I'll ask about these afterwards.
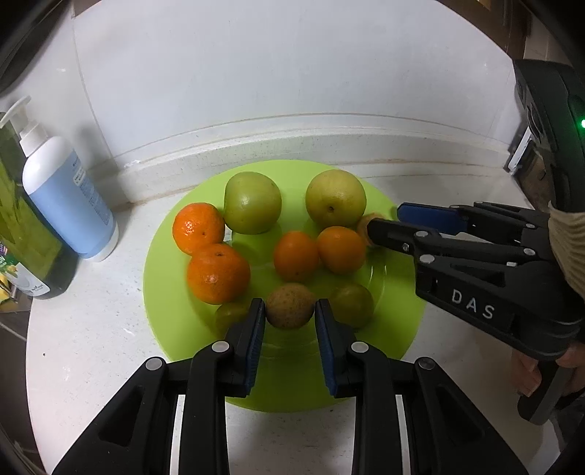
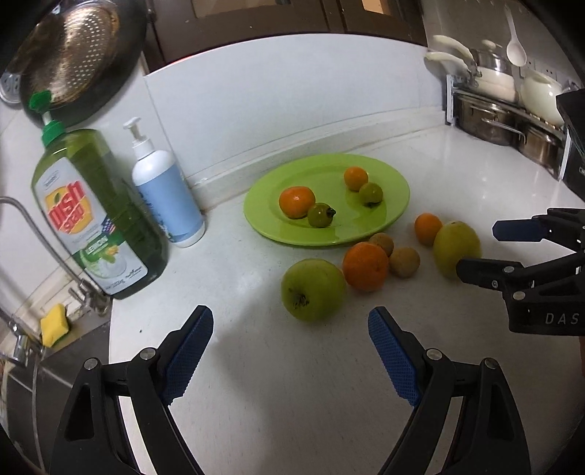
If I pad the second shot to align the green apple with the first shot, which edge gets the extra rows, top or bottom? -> bottom
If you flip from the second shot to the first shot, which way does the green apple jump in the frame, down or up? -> up
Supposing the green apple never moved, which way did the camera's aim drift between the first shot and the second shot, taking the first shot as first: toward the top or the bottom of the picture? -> the top
